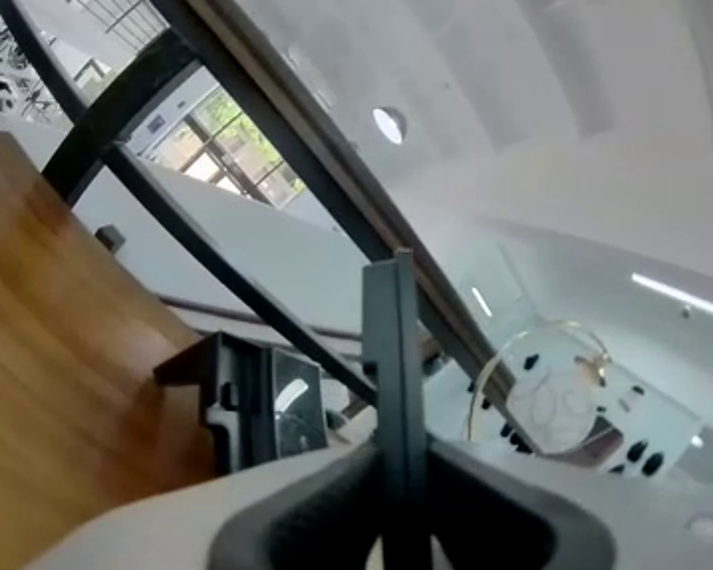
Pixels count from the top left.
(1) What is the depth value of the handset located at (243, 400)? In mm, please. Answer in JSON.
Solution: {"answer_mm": 229}
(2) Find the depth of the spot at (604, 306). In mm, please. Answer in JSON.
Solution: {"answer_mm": 3021}
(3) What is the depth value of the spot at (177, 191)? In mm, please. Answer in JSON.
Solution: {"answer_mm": 1563}
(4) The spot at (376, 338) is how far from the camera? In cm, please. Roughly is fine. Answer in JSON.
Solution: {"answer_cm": 11}
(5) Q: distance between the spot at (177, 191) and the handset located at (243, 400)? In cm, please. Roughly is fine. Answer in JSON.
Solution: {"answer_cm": 174}
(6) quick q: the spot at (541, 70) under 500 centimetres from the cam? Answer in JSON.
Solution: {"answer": true}
